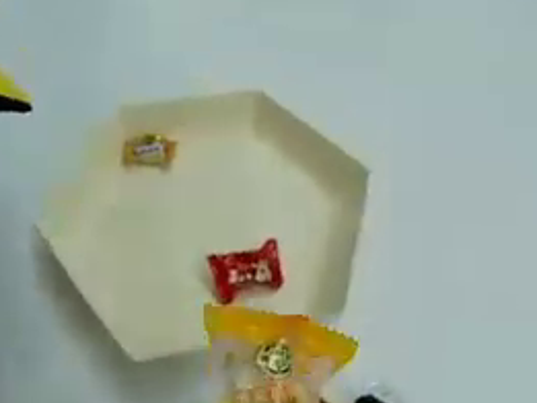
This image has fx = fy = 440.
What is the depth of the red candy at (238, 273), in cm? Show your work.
Actual size ≈ 4.0 cm
Opposite edges: (215, 280), (278, 263)
Size in the image = √((278 - 215)² + (280 - 263)²) = 65 px
Depth = focal length × actual size / size in the image = 440 × 4.0 / 65 = 27.1 cm
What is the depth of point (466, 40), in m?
0.508
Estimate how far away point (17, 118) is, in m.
0.349
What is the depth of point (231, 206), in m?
0.304
